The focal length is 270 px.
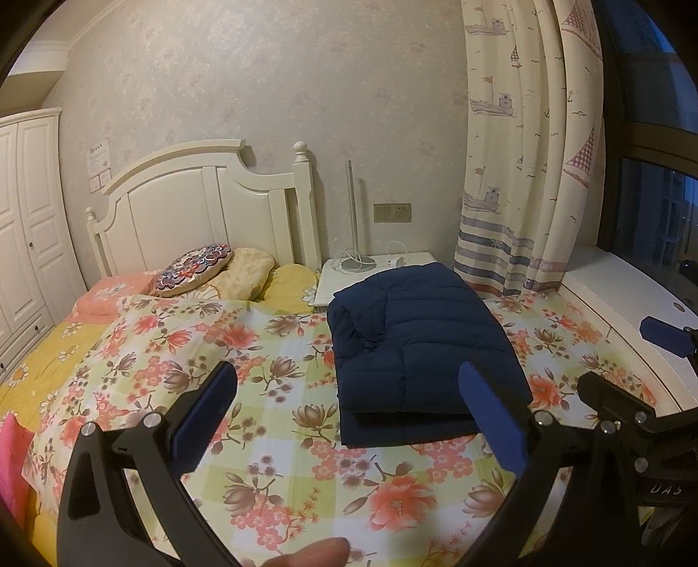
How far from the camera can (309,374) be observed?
43.6 cm

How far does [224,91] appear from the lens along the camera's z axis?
3.059 feet

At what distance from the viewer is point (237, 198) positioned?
1137mm

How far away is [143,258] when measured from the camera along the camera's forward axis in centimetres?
125.0

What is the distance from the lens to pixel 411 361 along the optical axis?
308 mm

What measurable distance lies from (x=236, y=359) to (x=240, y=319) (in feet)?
0.357

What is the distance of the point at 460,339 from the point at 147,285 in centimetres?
128.5

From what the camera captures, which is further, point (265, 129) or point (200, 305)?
point (265, 129)

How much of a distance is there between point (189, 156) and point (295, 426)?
1264 mm

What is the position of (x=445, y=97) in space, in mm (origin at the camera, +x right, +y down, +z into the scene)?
(449, -862, 952)

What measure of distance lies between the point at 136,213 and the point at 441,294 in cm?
156.6

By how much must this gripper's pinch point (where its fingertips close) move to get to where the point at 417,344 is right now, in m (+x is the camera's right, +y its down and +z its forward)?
(0.090, 0.040, 0.201)

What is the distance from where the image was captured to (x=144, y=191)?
3.524ft

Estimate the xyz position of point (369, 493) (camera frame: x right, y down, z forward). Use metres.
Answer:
(0.026, 0.241, 0.243)

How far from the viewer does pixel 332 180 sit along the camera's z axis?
115.3 cm

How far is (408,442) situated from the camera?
296 mm

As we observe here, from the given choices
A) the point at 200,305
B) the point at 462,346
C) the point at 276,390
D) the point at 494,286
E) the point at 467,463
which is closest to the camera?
the point at 467,463

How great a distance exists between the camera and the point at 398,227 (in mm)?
1251

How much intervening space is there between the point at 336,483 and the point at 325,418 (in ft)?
0.350

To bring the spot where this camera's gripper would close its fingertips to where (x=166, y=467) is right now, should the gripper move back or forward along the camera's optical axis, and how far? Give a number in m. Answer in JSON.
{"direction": "back", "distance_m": 0.083}

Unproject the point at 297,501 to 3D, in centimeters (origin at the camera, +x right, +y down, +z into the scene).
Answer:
(-5.8, 25.2, 23.5)

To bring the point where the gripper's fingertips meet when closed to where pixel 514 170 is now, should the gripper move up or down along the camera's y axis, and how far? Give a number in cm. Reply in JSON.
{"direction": "up", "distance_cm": 42.4}

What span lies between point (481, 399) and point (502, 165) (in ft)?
3.213

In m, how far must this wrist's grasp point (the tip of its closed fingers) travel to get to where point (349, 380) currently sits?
0.187

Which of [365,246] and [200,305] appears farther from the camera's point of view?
[365,246]

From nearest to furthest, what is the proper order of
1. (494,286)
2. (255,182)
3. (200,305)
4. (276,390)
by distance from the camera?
(276,390) → (200,305) → (494,286) → (255,182)
